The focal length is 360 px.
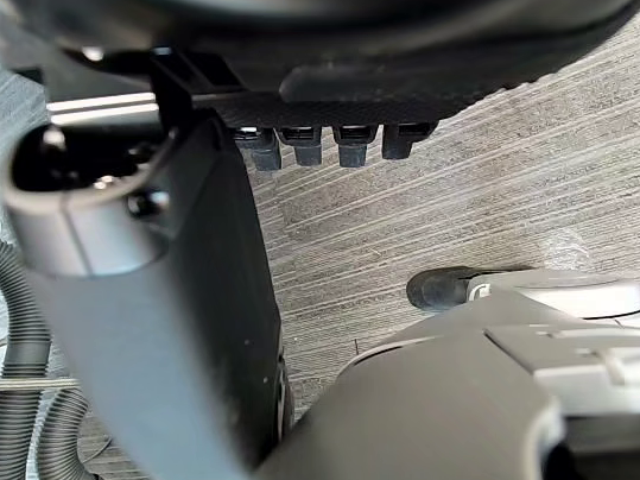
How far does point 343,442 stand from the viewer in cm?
6.7

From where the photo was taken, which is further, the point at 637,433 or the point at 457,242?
the point at 457,242

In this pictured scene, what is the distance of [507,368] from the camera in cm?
7.0

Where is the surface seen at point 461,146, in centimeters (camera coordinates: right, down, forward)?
(23.4, -15.5, 59.0)

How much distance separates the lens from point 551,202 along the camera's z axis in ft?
1.761

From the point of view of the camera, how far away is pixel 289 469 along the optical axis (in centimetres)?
6.8

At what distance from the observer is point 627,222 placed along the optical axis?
1.644 feet

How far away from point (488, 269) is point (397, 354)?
1.795ft

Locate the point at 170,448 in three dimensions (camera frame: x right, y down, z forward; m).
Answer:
(-0.025, 0.035, 0.063)

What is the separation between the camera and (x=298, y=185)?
72.4cm

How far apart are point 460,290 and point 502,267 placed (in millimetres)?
95

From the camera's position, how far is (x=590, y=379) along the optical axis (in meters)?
0.063

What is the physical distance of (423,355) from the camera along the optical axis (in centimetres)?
8.4

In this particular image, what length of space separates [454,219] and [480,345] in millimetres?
551

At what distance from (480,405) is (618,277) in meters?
0.600

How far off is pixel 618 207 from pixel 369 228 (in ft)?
1.208

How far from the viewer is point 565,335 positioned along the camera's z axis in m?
0.082

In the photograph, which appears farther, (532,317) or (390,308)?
(390,308)

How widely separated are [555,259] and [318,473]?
0.594 m

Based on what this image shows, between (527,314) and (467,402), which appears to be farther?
(527,314)

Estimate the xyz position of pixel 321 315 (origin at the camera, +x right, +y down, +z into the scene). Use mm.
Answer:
(2, 145, 701)

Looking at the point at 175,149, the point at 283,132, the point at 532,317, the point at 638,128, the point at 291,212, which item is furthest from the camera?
the point at 291,212

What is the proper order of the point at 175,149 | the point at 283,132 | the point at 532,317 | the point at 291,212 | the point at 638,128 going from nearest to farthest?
the point at 175,149 < the point at 283,132 < the point at 532,317 < the point at 638,128 < the point at 291,212
